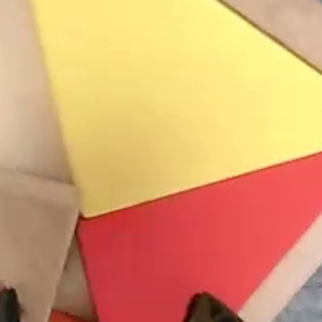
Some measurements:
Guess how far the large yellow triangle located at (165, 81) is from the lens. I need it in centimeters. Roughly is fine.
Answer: Somewhere near 13 cm.
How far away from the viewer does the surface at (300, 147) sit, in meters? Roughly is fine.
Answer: Looks like 0.15 m.
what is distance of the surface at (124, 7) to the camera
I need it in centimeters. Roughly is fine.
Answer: Looks like 12 cm.
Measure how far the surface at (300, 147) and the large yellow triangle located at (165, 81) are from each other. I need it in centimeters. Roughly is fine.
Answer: 4 cm or so.
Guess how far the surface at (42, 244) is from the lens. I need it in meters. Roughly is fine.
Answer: Depth: 0.13 m.
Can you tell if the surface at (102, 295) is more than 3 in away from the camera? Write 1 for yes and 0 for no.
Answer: 1
